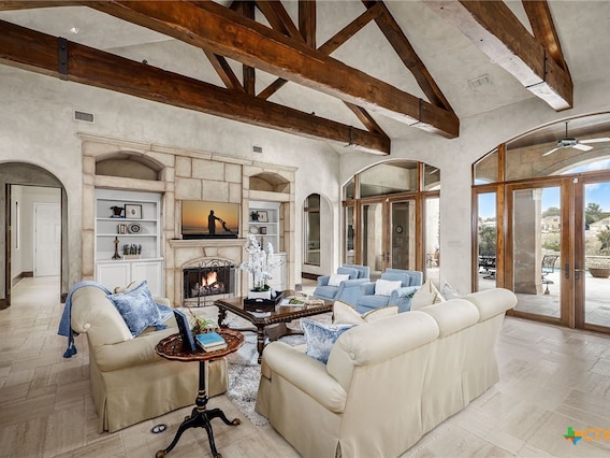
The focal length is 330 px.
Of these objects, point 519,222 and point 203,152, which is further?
point 203,152

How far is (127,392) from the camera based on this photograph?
2.49 meters

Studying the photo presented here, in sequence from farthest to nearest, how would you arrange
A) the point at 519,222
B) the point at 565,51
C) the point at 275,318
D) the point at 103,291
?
the point at 519,222 → the point at 565,51 → the point at 275,318 → the point at 103,291

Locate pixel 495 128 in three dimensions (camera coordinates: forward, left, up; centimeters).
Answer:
(578, -334, 176)

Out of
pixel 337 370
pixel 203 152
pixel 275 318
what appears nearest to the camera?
pixel 337 370

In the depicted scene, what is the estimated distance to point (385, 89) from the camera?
4.83 metres

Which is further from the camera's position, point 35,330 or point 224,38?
point 35,330

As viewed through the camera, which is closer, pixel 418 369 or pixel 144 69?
pixel 418 369

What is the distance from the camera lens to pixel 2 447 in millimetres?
2281

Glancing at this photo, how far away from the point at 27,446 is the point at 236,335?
5.03 ft

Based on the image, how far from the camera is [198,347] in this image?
2267 millimetres

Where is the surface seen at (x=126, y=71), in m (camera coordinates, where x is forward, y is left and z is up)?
(4.16, 2.20, 1.94)

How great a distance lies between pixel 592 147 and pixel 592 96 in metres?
0.72

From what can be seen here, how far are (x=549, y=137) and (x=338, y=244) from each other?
525 centimetres

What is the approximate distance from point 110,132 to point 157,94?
205 centimetres

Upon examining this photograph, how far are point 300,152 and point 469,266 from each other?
4635 millimetres

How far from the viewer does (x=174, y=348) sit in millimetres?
2288

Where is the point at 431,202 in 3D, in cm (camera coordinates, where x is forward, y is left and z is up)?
(710, -271, 56)

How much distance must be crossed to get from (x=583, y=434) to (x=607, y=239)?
11.8 feet

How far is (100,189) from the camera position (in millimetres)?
6297

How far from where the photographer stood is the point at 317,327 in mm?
2173

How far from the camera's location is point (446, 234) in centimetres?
656

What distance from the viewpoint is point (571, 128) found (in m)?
5.04
